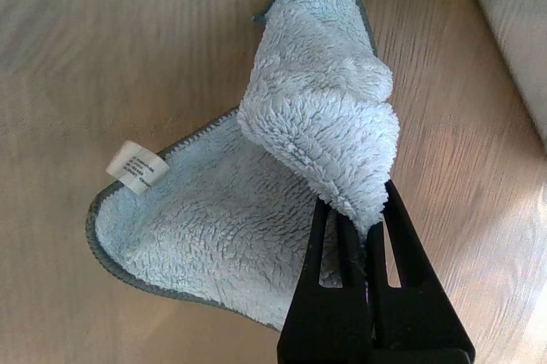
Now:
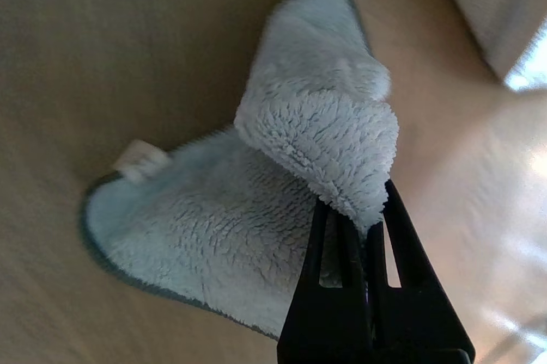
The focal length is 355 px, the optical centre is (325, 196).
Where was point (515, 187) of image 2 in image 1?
out of view
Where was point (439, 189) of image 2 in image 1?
[491, 240]
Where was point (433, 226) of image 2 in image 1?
[482, 270]
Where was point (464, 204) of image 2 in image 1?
[509, 256]
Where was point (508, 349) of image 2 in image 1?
out of view
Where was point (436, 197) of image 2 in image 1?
[488, 246]
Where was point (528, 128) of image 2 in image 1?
out of view
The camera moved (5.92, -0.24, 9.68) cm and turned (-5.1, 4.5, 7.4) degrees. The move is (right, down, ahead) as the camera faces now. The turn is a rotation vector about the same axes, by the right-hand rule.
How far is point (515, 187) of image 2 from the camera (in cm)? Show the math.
Same point in image 1: out of view, so can't triangulate
Depth by eye ≈ 48.5 cm
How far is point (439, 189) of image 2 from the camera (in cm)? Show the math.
Same point in image 1: (491, 240)
Lens distortion: small
With the camera's turn undone = (491, 240) rotated by (5.1, -4.5, -7.4) degrees = (460, 188)
Parallax in x = 460 − 439 = 21 px
Pixels from centre = 460 − 325 = 135 px
Depth = (focal length × move right − pixels from centre × move ahead) / parallax = (355 × 5.92 − 135 × 9.68) / 21 = (2101.6 − 1306.8) / 21 = 794.8 / 21 = 37.8 cm
